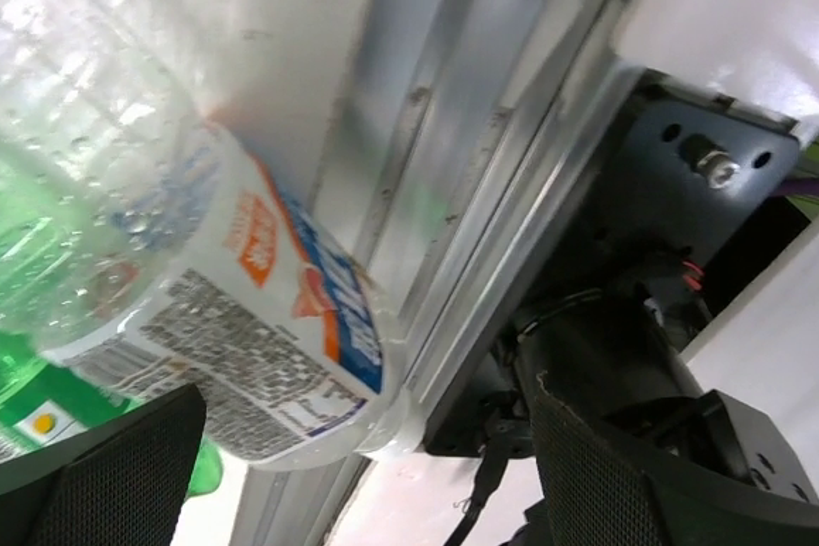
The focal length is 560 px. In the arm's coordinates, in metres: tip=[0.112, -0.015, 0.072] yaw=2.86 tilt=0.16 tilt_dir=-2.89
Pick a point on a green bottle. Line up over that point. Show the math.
Green bottle: at (7, 405)
Going straight down, the gripper lands at: (363, 379)
Error right in the image ≈ -0.096 m
Error up in the image ≈ -0.001 m
Image right, in the arm's axes = (cos(yaw), sin(yaw)) = (cos(2.86), sin(2.86)) = (-0.961, 0.278)
Image up, in the arm's axes = (-sin(yaw), cos(yaw)) = (-0.278, -0.961)
Move = error right × image right + error up × image up = -0.096 × (-0.961, 0.278) + (-0.001) × (-0.278, -0.961) = (0.093, -0.026) m
Goal = tip + move = (0.112, -0.015) + (0.093, -0.026) = (0.205, -0.041) m
Length of the move = √(0.093² + (-0.026)²) = 0.097 m
Lined up before moving (within 0.02 m)? 0.097 ≥ 0.02, so no
